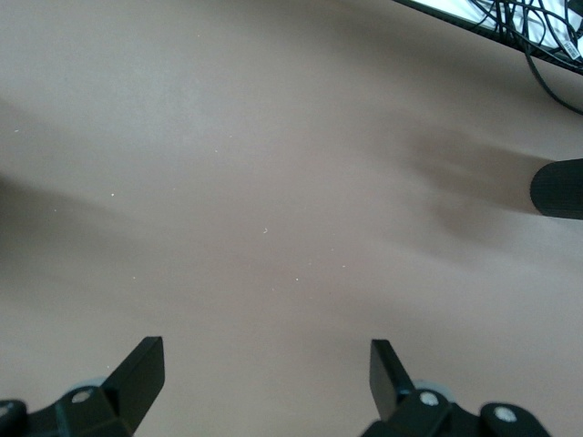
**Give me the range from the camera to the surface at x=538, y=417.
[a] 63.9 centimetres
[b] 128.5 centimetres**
a

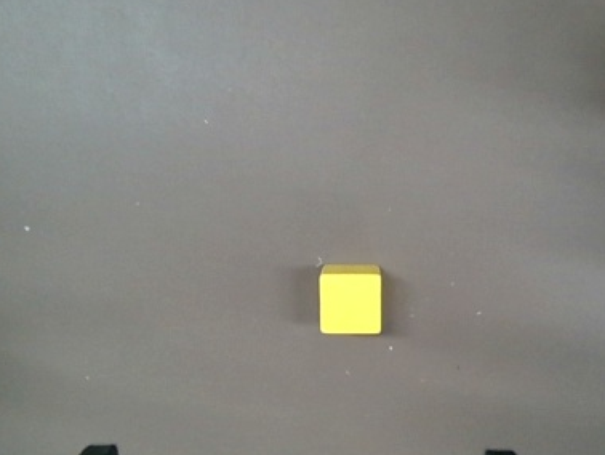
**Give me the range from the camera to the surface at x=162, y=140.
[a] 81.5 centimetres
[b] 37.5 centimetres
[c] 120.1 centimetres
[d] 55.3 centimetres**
d

